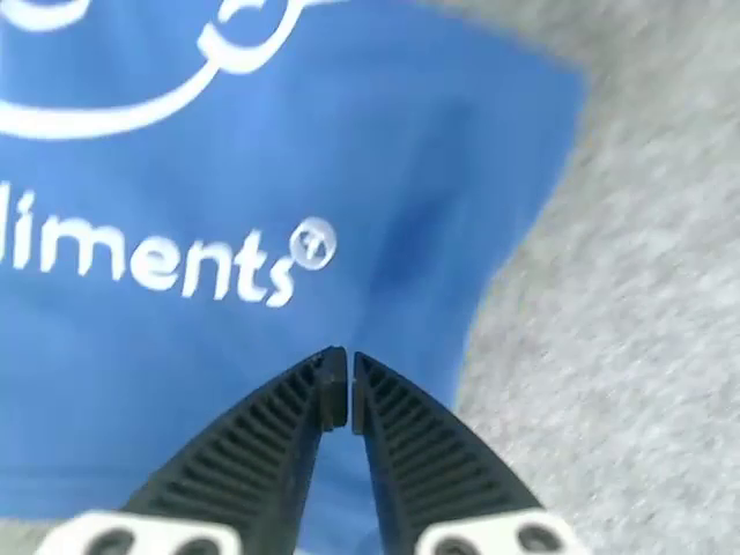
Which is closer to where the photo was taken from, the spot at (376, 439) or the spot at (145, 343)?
spot at (376, 439)
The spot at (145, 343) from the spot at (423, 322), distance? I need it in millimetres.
91
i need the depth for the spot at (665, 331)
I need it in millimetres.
177
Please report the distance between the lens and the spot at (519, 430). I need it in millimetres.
183
